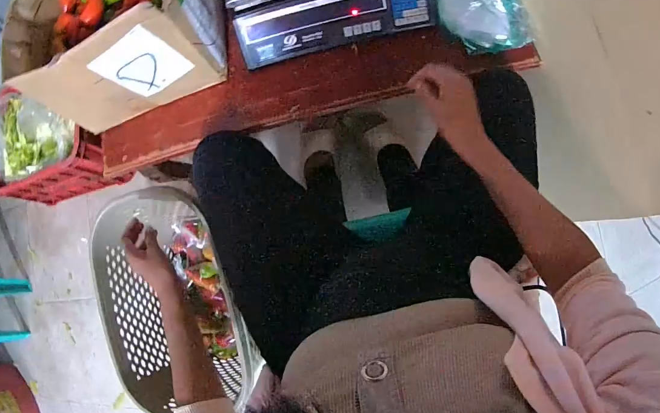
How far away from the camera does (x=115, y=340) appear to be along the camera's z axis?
0.65 m

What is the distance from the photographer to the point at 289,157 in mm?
978

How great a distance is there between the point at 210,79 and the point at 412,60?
1.160 ft

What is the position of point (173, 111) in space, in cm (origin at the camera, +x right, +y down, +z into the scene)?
(-29.0, -16.5, 62.4)

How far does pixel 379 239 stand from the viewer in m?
0.52

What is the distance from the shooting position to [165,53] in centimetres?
47.8

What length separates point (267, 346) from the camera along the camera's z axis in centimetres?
51.7

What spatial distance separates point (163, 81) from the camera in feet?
1.75

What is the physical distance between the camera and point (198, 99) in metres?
0.62

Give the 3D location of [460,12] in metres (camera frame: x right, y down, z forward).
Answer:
(0.224, -0.338, 0.560)

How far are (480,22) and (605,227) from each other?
800mm

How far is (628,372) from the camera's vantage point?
17.1 cm

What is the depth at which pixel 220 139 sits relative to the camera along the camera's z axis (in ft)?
1.99

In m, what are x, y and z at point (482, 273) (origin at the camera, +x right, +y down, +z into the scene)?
(0.164, 0.076, 0.378)
